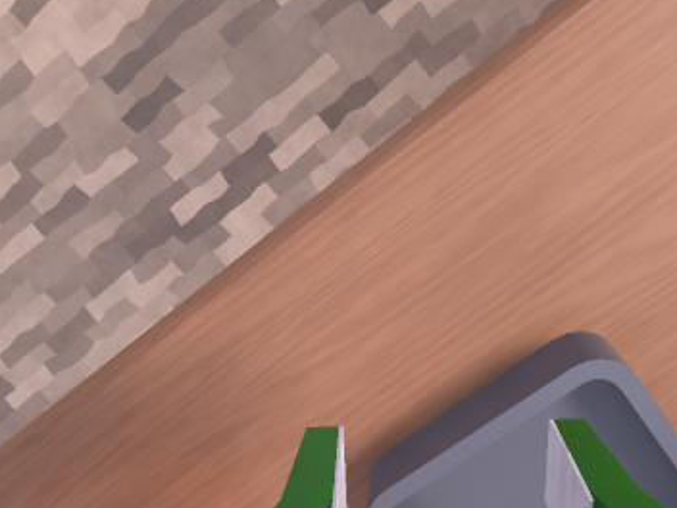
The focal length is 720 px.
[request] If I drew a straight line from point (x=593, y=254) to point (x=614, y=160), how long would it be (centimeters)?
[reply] 2.6 cm
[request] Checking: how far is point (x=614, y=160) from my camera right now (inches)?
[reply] 7.2 in
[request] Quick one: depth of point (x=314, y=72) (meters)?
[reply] 1.073 m
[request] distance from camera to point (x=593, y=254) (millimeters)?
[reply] 190 mm
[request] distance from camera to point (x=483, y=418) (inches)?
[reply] 7.4 in
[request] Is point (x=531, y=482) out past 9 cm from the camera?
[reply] yes
